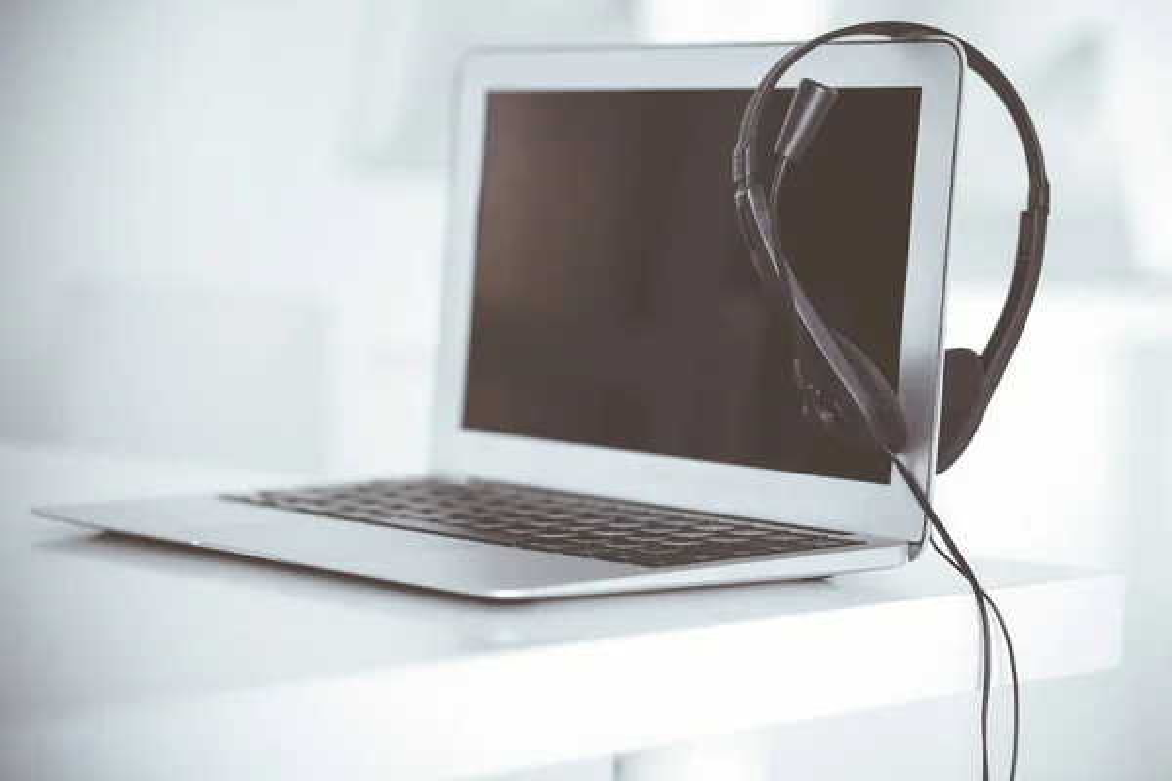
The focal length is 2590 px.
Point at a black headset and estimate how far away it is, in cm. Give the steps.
Pixel: (835, 354)
Opposite edges: (823, 38), (940, 471)
Apparent span = sqrt((940 - 823)^2 + (471 - 38)^2) = 449 px
Actual span: about 18.2 cm
Depth = focal length * actual span / apparent span = 2590 * 18.2 / 449 = 105.0 cm
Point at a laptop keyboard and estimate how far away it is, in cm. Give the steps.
Pixel: (551, 522)
Opposite edges: (229, 498), (850, 545)
Apparent span = sqrt((850 - 229)^2 + (545 - 498)^2) = 623 px
Actual span: about 26.4 cm
Depth = focal length * actual span / apparent span = 2590 * 26.4 / 623 = 109.8 cm
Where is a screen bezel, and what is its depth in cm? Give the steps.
Pixel: (694, 473)
Opposite edges: (440, 473), (960, 94)
Apparent span = sqrt((960 - 440)^2 + (473 - 94)^2) = 643 px
Actual span: about 28.9 cm
Depth = focal length * actual span / apparent span = 2590 * 28.9 / 643 = 116.4 cm
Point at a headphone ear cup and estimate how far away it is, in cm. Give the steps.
Pixel: (958, 401)
Opposite edges: (942, 471), (967, 350)
Apparent span = sqrt((967 - 942)^2 + (471 - 350)^2) = 124 px
Actual span: about 5.2 cm
Depth = focal length * actual span / apparent span = 2590 * 5.2 / 124 = 108.6 cm
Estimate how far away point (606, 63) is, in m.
1.230
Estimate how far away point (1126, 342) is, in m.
1.427
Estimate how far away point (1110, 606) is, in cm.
106.0
